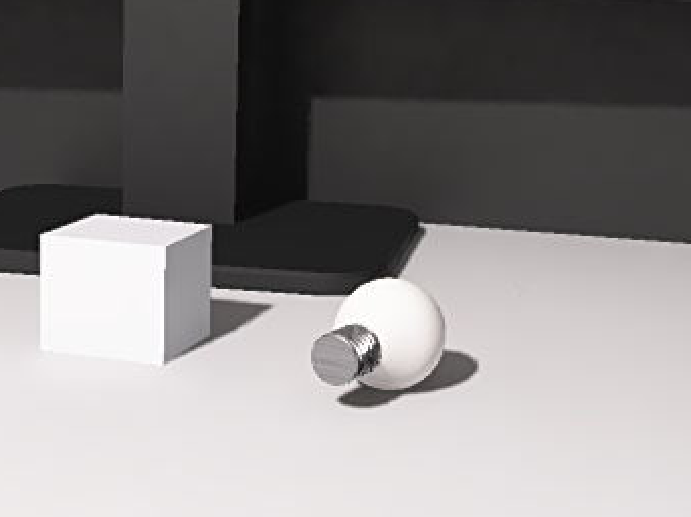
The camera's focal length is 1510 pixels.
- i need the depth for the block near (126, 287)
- Approximately 20.6 in
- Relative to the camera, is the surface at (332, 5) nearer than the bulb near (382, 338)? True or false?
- False
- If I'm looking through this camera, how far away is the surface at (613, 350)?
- Approximately 22.1 in
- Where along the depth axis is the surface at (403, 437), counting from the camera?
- Approximately 18.0 in
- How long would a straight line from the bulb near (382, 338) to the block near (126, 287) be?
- Approximately 3.8 in
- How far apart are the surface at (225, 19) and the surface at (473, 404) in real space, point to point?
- Approximately 11.1 in
